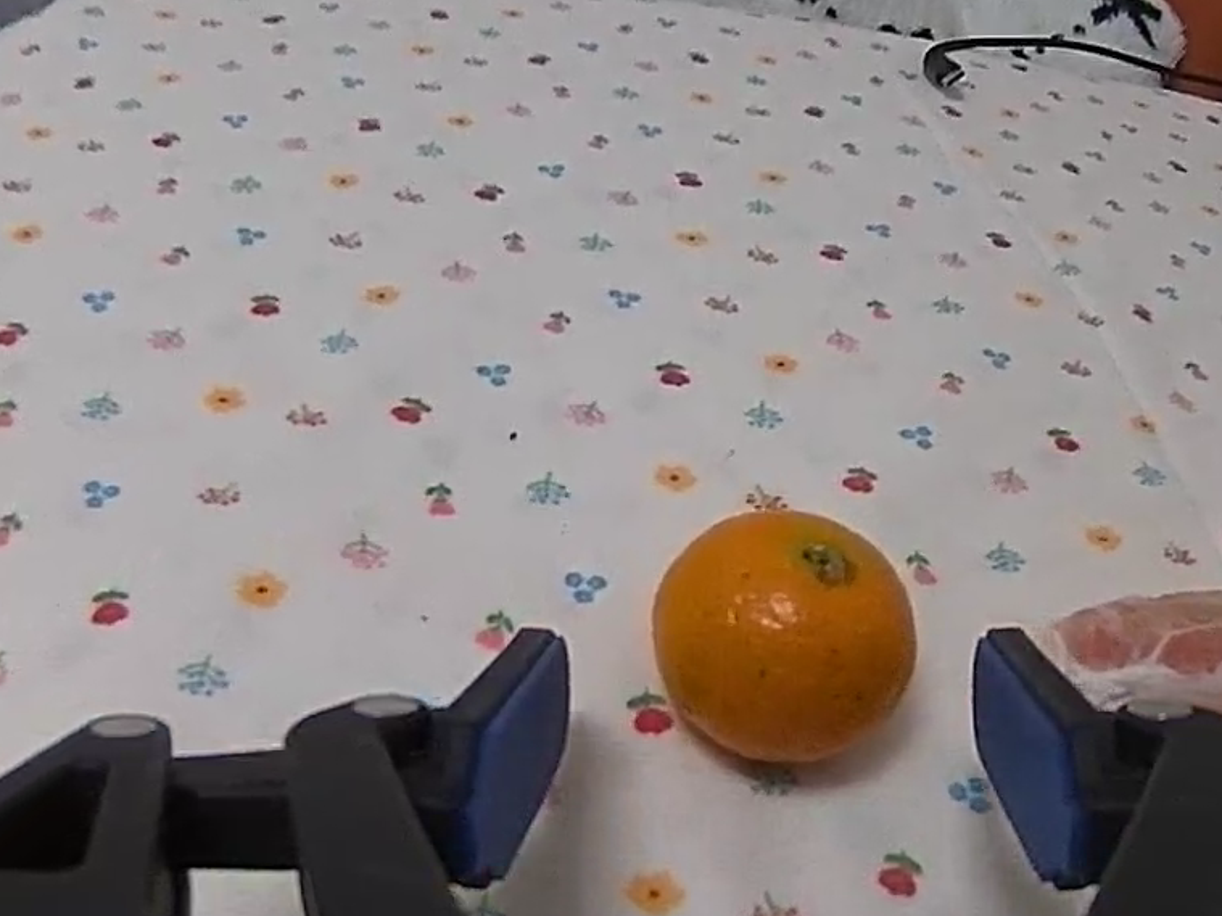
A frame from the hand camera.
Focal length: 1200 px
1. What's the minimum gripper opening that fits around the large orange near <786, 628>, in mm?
38
